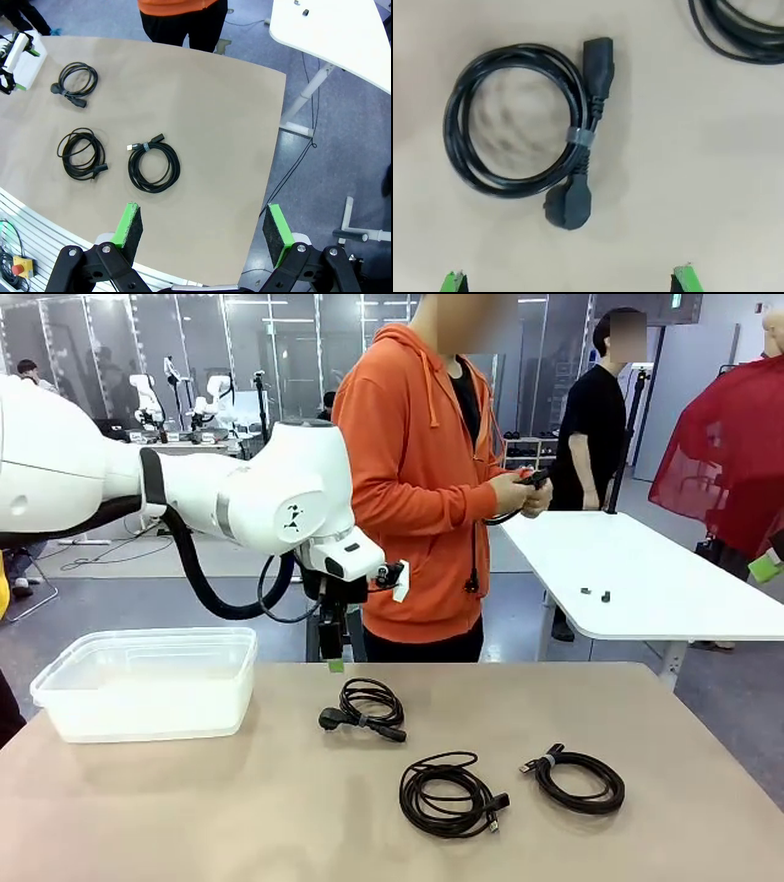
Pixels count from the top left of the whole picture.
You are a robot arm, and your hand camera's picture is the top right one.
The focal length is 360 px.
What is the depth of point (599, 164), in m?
0.30
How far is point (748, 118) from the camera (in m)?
0.27
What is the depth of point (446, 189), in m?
0.33
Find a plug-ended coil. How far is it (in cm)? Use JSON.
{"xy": [581, 134], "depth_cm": 25.0}
